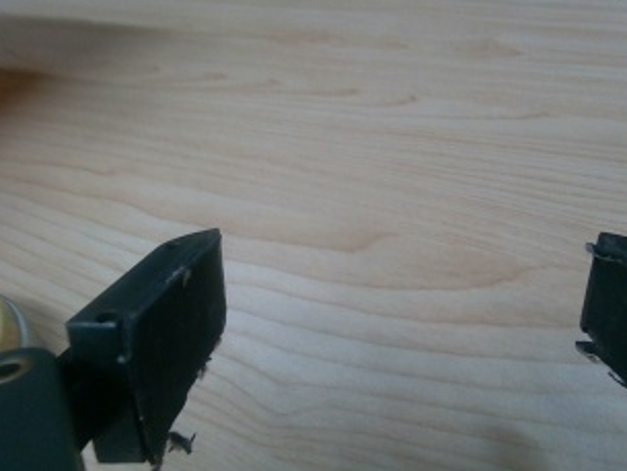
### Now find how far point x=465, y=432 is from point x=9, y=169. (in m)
0.240 m

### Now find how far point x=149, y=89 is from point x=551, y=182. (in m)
0.229 m

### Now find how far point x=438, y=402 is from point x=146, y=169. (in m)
0.168 m

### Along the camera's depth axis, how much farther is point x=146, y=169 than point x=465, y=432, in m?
0.103 m

